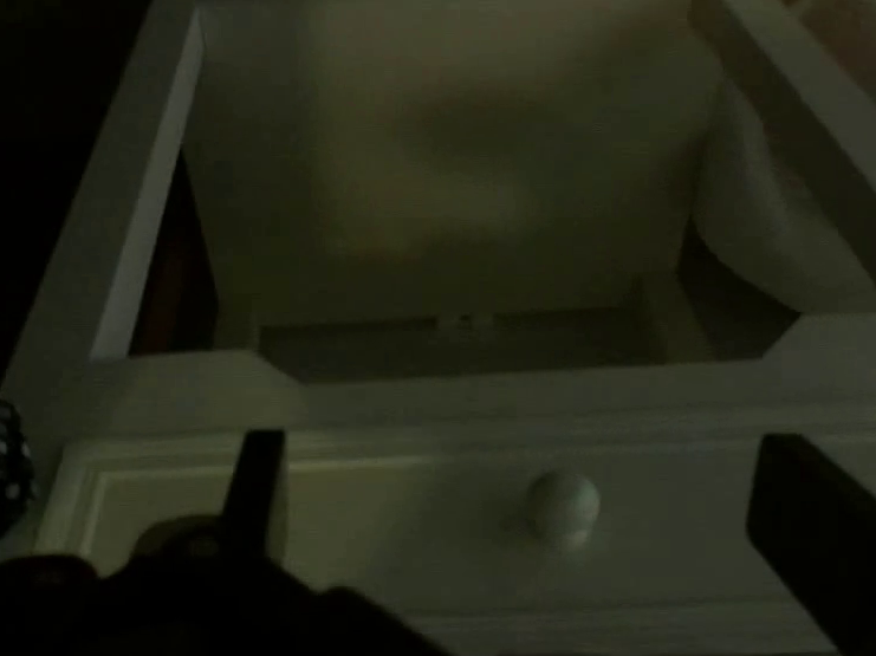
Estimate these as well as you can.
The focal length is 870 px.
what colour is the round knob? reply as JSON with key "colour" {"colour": "white"}
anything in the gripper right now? No, there's nothing visible between the gripper fingers.
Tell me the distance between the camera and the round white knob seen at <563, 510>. 22.6 centimetres
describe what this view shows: A dim close-up of a piece of furniture with a round-knobbed drawer front and an open framed space above it.
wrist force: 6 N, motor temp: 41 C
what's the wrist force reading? 6 N
